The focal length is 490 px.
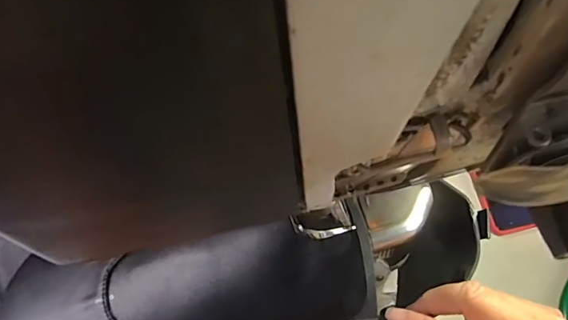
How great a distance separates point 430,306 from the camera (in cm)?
24.6

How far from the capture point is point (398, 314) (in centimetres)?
24.1

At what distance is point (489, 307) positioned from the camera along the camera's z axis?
22.2 centimetres

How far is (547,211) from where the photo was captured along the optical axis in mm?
117

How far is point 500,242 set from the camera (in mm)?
410
